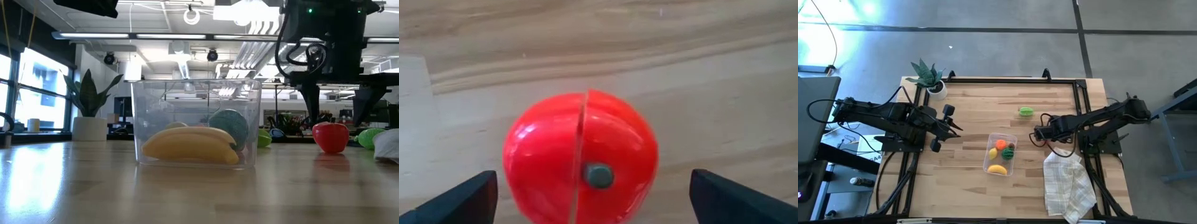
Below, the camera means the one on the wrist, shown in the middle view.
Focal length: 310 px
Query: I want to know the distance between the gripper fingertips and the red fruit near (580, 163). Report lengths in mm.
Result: 11
